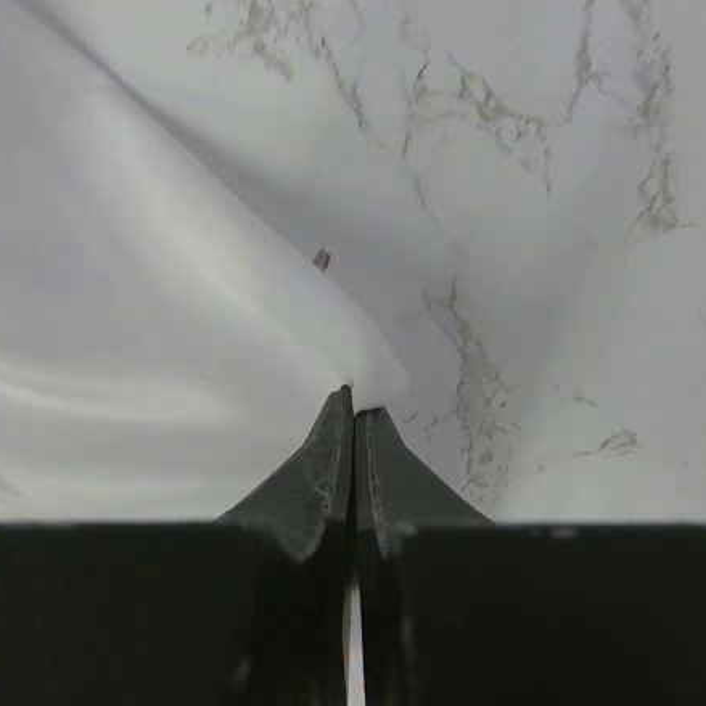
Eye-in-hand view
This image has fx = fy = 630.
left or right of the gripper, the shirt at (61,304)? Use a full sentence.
To center on the shirt at (61,304), the arm must translate left.
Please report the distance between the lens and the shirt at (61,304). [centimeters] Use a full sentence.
The shirt at (61,304) sits 20.1 cm from the camera.
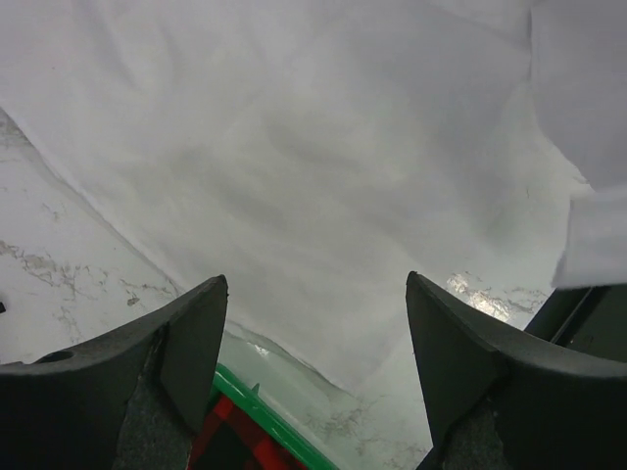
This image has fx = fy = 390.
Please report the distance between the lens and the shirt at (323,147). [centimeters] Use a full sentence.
The shirt at (323,147) sits 34.4 cm from the camera.
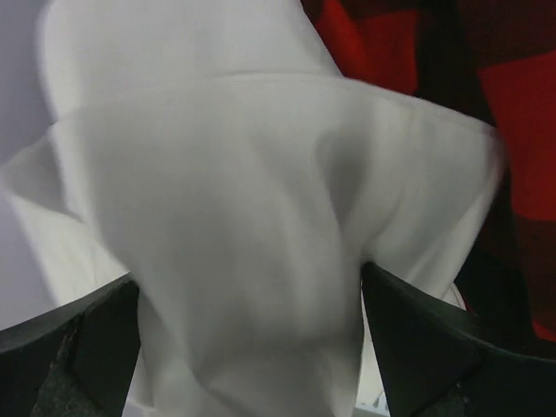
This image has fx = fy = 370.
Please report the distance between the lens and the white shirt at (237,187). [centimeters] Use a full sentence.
The white shirt at (237,187) sits 12.3 cm from the camera.
